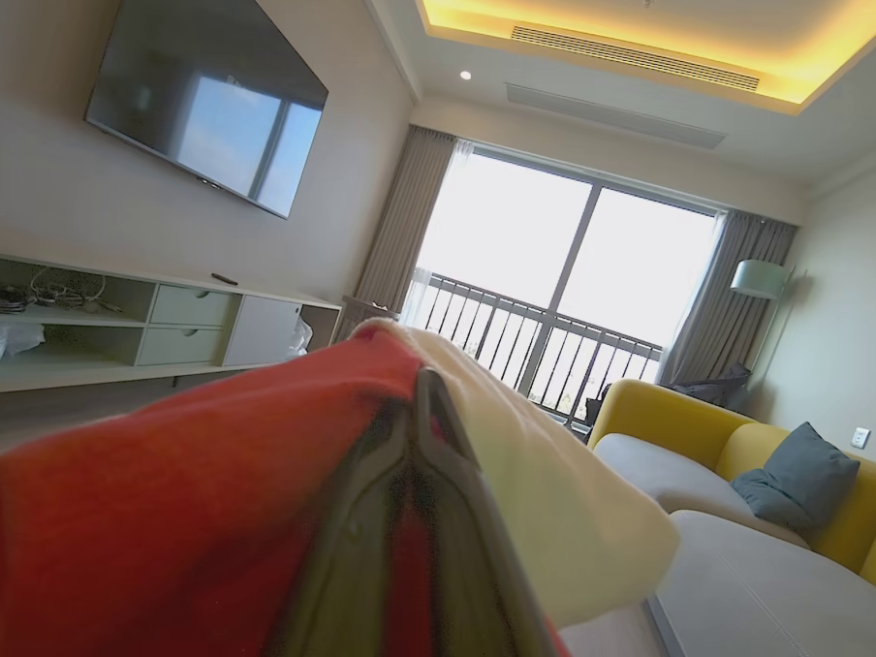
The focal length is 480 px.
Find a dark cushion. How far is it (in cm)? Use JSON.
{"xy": [794, 490], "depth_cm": 155.8}
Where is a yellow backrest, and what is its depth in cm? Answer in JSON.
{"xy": [841, 542], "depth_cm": 134.6}
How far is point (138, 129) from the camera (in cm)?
153.7
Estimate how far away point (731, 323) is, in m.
3.069
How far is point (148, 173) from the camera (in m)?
1.735
